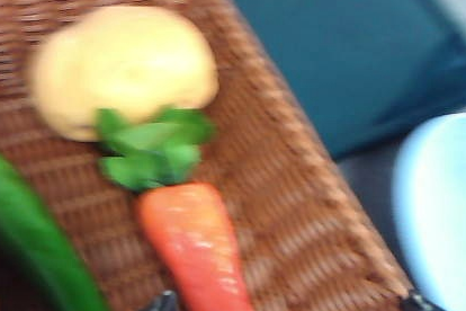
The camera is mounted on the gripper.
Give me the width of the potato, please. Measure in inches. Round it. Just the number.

2

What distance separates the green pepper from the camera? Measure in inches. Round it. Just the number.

9

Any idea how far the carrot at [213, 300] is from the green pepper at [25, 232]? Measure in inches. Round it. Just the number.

3

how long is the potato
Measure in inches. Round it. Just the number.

4

